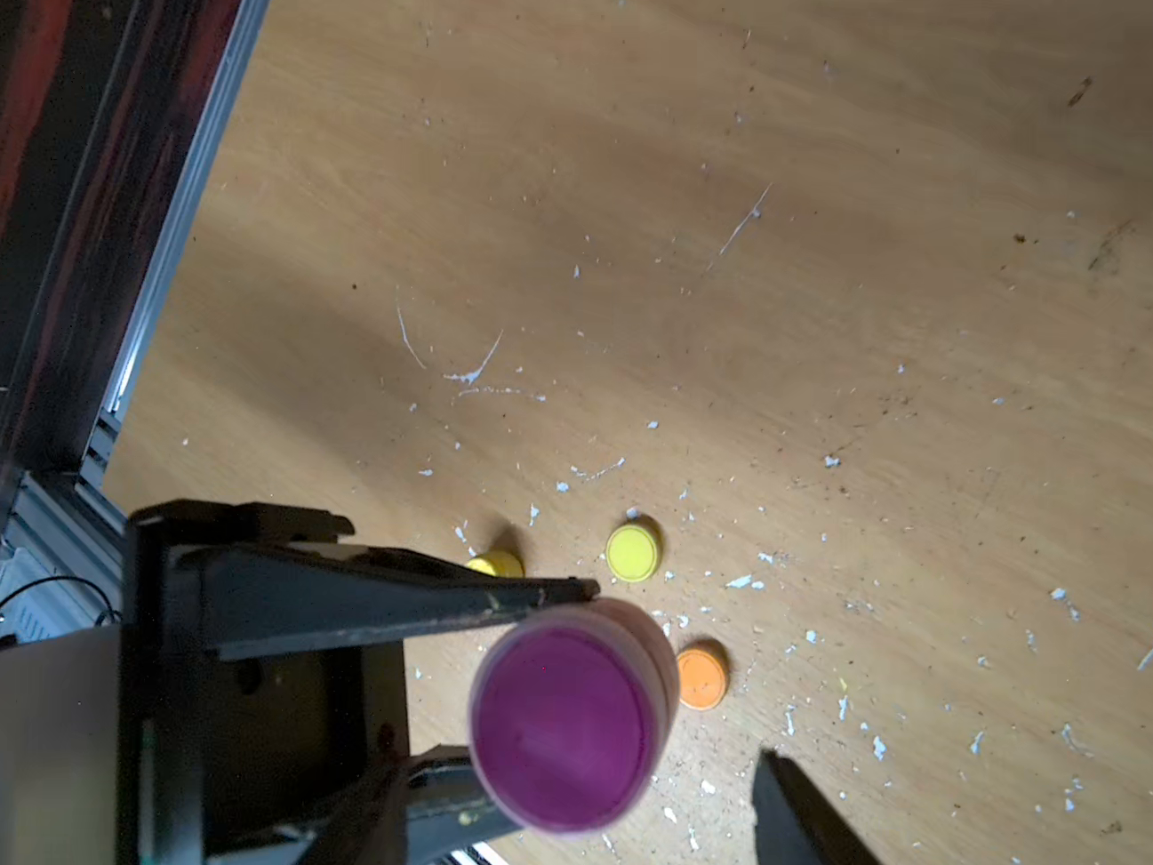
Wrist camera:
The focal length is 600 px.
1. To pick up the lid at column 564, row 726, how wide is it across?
33mm
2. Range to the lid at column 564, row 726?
It's roughly 94mm from the lens.
